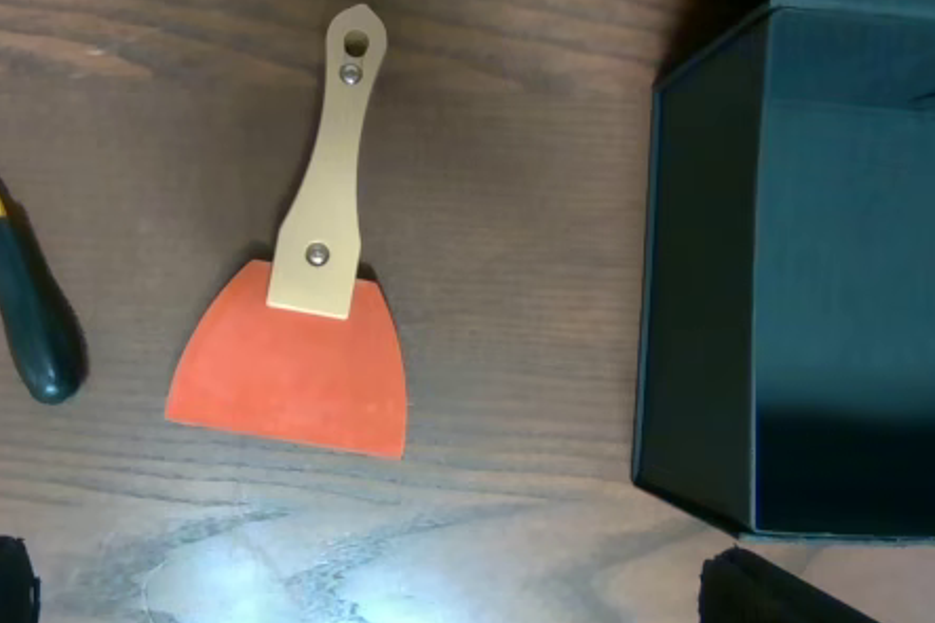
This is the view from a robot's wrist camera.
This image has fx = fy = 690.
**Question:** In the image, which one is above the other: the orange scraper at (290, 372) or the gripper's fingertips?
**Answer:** the orange scraper at (290, 372)

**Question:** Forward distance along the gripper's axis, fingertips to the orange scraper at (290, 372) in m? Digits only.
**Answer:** 0.173

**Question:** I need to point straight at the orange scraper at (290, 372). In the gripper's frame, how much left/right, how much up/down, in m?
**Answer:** 0.033 left; 0.062 down

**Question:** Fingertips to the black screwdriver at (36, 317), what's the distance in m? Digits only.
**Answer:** 0.218

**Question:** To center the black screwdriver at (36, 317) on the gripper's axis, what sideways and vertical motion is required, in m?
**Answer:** 0.130 left; 0.037 down

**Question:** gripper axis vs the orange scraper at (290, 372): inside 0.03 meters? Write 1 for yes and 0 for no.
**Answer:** 0

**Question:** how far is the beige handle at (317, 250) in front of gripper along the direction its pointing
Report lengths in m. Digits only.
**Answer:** 0.195

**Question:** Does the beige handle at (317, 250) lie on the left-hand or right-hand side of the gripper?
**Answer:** left

